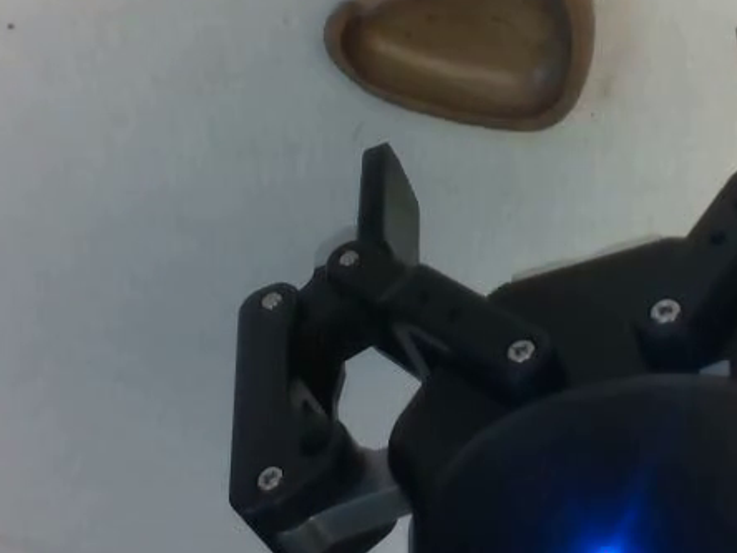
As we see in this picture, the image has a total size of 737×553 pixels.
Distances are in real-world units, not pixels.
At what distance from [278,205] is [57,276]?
11.7cm

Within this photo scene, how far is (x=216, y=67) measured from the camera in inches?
15.65

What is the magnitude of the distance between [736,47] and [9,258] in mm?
329

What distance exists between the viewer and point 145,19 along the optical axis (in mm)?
387

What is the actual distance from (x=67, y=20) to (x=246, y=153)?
0.277ft

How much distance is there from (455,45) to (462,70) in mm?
10

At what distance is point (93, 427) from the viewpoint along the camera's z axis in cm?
55.3

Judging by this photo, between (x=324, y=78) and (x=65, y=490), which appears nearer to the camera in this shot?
(x=324, y=78)

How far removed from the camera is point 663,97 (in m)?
0.383

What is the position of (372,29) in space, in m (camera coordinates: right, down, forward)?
(0.002, -0.091, 0.370)

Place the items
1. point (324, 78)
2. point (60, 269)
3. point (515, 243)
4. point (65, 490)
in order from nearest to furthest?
point (324, 78) → point (515, 243) → point (60, 269) → point (65, 490)

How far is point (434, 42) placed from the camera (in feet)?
1.221

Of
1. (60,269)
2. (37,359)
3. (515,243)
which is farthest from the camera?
(37,359)

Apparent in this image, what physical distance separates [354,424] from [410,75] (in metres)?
0.214

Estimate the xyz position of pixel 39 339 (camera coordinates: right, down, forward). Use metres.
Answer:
(-0.161, 0.031, 0.512)

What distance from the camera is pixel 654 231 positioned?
0.426 meters

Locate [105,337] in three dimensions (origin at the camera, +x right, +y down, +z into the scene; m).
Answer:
(-0.128, 0.030, 0.506)

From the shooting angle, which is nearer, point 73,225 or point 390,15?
point 390,15

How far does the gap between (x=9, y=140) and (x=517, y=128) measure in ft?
0.694

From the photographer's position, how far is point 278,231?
17.70 inches

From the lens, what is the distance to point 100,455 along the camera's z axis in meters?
0.568

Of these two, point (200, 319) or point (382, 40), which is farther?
point (200, 319)

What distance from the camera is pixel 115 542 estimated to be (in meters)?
0.621
